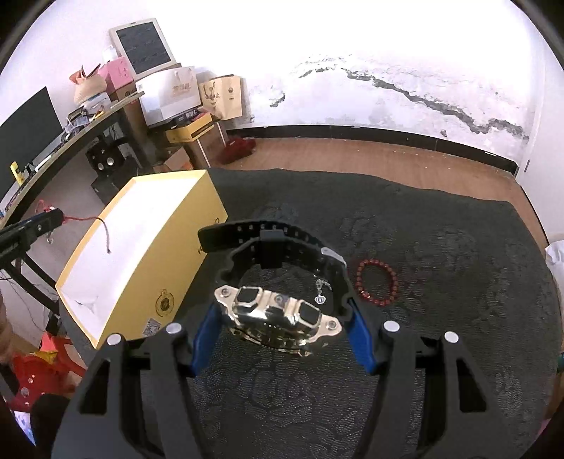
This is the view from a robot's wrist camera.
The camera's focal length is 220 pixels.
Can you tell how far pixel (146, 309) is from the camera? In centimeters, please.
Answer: Roughly 22.3cm.
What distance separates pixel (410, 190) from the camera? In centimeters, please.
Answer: It's about 36.8cm away.
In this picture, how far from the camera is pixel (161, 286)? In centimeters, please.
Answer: Estimated at 25.0cm.
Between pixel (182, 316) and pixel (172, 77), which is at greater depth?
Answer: Pixel (172, 77) is farther.
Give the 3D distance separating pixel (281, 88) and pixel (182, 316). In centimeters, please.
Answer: 153.0cm or so.
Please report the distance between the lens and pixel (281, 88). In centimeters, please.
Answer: Approximately 129.0cm.
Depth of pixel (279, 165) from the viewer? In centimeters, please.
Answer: It's roughly 133.7cm from the lens.
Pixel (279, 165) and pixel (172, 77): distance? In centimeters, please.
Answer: Roughly 95.5cm in a straight line.
